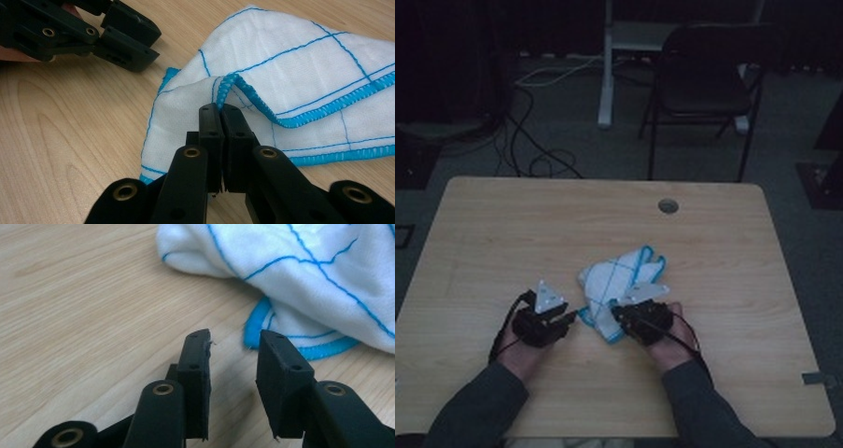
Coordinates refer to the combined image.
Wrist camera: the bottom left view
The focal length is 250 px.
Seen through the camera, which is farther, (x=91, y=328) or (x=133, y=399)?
(x=91, y=328)

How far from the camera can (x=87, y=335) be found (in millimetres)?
134

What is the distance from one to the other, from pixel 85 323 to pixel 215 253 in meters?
0.08

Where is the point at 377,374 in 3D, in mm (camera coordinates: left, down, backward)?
(-88, 19, -113)

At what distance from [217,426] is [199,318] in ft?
0.19

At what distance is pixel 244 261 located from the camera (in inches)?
4.77

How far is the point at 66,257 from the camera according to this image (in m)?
0.17

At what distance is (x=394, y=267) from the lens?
0.320 feet

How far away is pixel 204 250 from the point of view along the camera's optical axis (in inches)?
5.25

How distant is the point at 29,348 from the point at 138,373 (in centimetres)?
6.1

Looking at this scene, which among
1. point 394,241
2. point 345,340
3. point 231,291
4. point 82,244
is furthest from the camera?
point 82,244

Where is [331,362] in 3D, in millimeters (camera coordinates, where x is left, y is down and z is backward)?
(-67, 13, -118)

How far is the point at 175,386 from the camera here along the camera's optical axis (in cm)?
6.9

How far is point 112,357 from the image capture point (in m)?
0.13

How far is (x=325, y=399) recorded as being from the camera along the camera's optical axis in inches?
2.45

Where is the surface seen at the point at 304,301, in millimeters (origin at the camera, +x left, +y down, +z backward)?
(-50, -16, -113)

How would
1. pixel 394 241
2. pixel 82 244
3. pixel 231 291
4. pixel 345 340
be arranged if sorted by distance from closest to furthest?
1. pixel 394 241
2. pixel 345 340
3. pixel 231 291
4. pixel 82 244

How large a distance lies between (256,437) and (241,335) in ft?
0.17

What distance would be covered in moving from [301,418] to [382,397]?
0.06 m

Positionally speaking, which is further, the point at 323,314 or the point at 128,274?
the point at 128,274

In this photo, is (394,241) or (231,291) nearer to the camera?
(394,241)

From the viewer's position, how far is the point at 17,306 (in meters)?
0.15

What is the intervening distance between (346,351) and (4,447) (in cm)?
16.3
